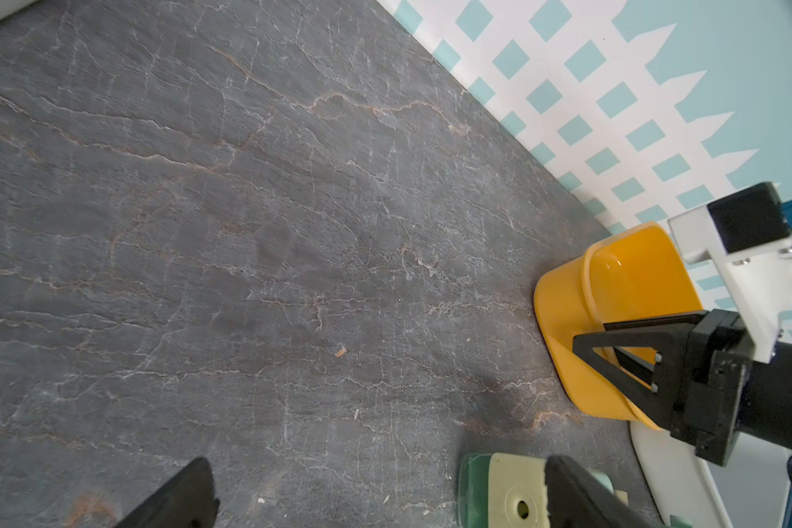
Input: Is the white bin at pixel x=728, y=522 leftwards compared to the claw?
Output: no
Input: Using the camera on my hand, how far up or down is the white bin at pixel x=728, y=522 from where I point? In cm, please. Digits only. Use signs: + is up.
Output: -22.1
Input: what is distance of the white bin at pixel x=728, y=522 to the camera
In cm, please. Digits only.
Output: 29.9
